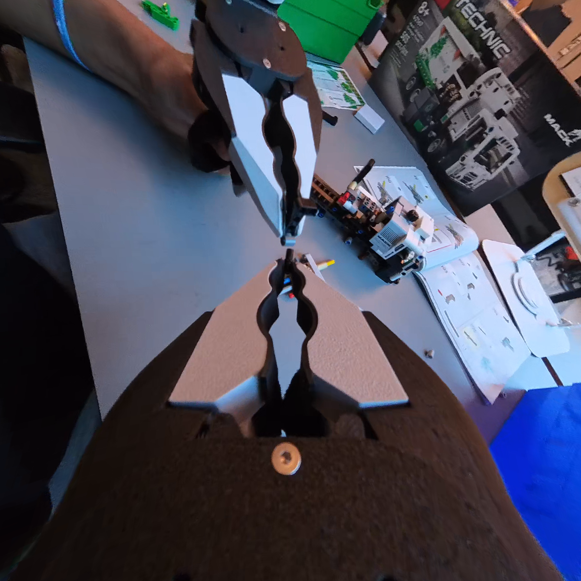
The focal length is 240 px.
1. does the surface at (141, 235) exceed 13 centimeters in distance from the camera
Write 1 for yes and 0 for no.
1
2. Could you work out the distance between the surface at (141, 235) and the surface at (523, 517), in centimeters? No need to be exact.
39 centimeters
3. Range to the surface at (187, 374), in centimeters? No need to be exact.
7 centimeters
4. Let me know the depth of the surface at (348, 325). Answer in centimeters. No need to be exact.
9 centimeters
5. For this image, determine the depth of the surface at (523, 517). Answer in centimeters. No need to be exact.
19 centimeters
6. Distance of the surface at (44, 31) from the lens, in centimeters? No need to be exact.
21 centimeters
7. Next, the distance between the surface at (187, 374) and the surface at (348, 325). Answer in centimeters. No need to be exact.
6 centimeters
